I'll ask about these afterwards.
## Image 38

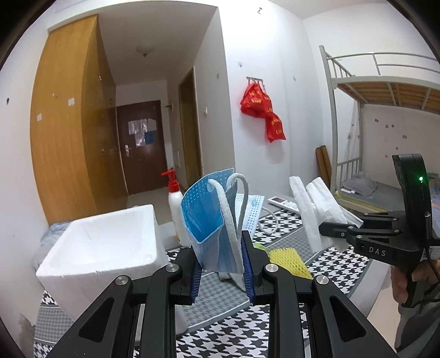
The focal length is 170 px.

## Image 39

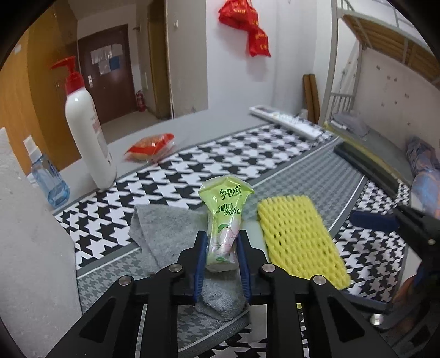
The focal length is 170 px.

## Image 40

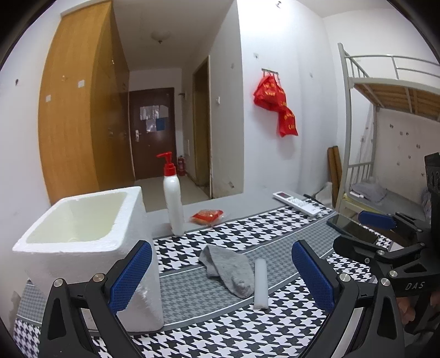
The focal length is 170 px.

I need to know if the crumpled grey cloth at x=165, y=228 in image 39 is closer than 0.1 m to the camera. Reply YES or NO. NO.
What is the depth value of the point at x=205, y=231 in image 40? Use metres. Approx. 0.42 m.
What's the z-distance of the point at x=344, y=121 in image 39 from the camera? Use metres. Approx. 1.07 m.
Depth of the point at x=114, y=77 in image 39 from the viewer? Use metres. Approx. 2.24 m.
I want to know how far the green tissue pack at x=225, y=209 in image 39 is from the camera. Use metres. Approx. 0.12 m.
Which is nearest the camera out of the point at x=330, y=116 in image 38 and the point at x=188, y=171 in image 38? The point at x=330, y=116 in image 38.
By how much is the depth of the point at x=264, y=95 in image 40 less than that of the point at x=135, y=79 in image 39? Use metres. 1.34 m.
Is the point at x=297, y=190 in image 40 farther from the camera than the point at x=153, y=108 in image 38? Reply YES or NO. NO.
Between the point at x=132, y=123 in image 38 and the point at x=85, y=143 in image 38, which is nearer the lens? The point at x=85, y=143 in image 38.
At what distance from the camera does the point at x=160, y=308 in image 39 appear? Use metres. Approx. 0.05 m.
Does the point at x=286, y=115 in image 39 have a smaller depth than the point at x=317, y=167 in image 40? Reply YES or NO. YES.
